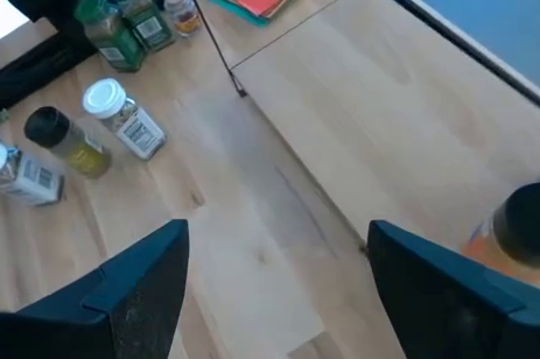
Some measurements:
Sideways direction to move the gripper toward the black lid at x=47, y=124? Answer in JSON.
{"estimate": "left"}
Would a 400 mm advance of the gripper push its fingertips past the spot where they're even with the black lid at x=47, y=124? Answer in JSON.
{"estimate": true}
How far should the black lid at x=47, y=124 move left/right, up/down and forward/back, in the camera's frame, to reach where the white-lidded jar at x=110, y=105 is? Measure in mm. A rough figure will do. Count right and down and forward as positive. Answer in JSON.
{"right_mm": 71, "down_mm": -18, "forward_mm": -7}
